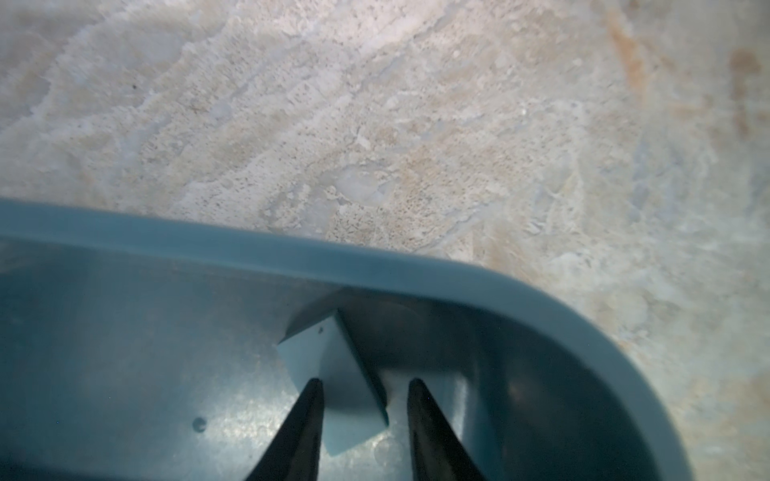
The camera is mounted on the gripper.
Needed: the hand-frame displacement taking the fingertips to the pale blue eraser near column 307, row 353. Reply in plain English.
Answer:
About 22 mm left, 10 mm up and 7 mm forward.
